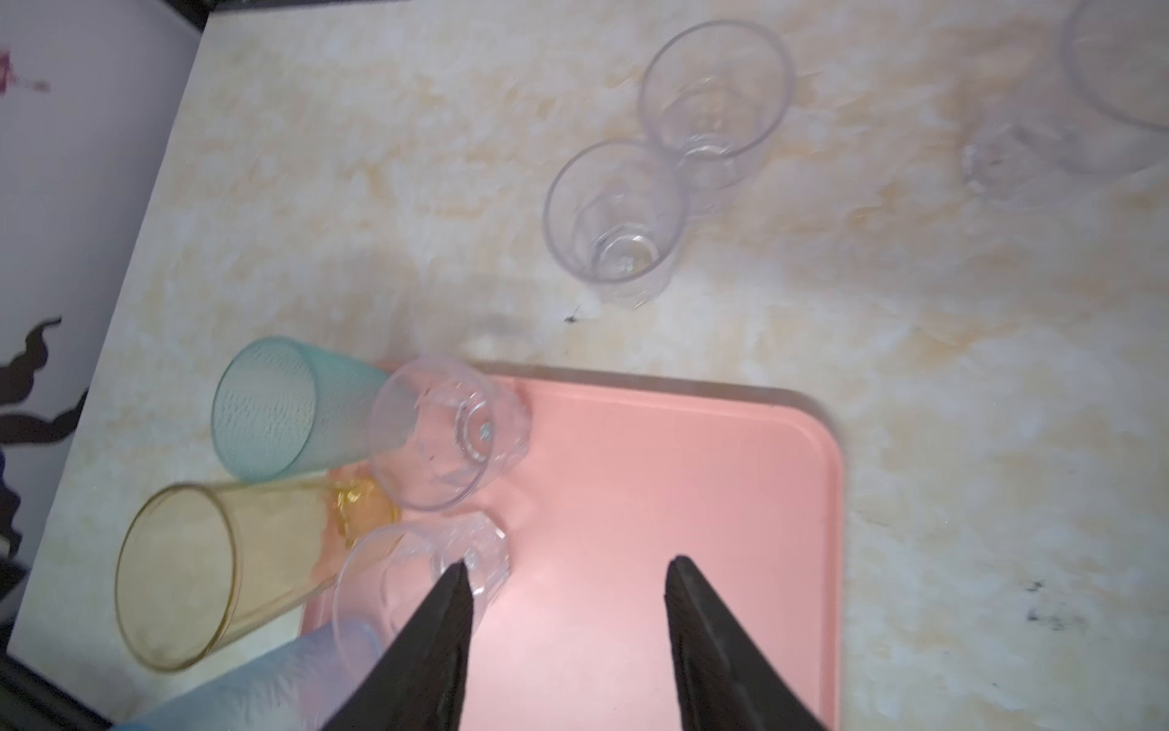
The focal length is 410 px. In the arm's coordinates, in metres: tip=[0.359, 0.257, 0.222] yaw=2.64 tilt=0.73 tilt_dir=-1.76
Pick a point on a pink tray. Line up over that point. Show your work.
Pink tray: at (647, 478)
Going straight down, the gripper lands at: (643, 490)
Offset right in the image ~ 0.004 m
Offset up in the image ~ 0.008 m
Image right, in the arm's axes = (cos(yaw), sin(yaw)) = (cos(2.64), sin(2.64)) = (-0.877, 0.481)
Image up, in the arm's axes = (-sin(yaw), cos(yaw)) = (-0.481, -0.877)
Move = offset right * image right + offset up * image up = 0.004 * (-0.877, 0.481) + 0.008 * (-0.481, -0.877) = (-0.007, -0.005) m
New position = tip + move = (0.359, 0.257) + (-0.007, -0.005) = (0.352, 0.252) m
Distance to move = sqrt((-0.007)**2 + (-0.005)**2) = 0.009 m
Lined up before the move (within 0.02 m)? 0.009 < 0.02, so yes
